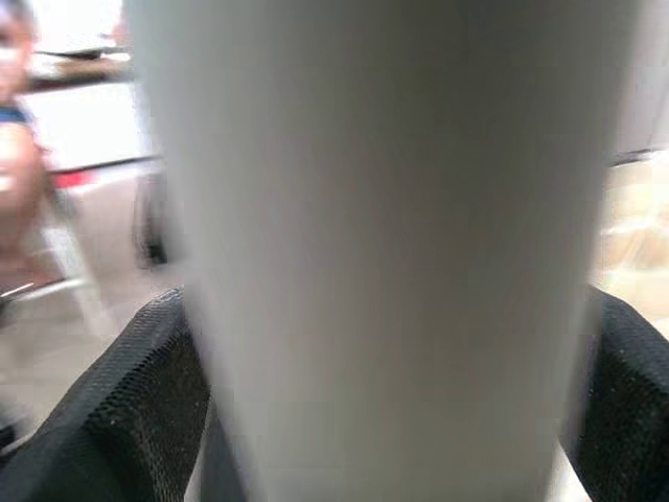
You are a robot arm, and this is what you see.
> How far is pixel (191, 428) away from the white shaft at (388, 240)?
about 48 mm
> How far is pixel (615, 427) away from pixel (187, 425)?
about 69 mm
> How far is pixel (342, 58) away from pixel (91, 416)?
about 55 mm
> How far is pixel (251, 60) away from pixel (642, 328)?
about 69 mm
> Tell me the distance from the viewpoint to the white shaft at (388, 240).
about 48 mm
> distance from camera to pixel (191, 428)?
about 70 mm
> More than 140 mm between the camera and pixel (642, 328)? Write 1 for yes and 0 for no.
0
> From this vantage point, how far off is pixel (91, 416)?
about 55 mm
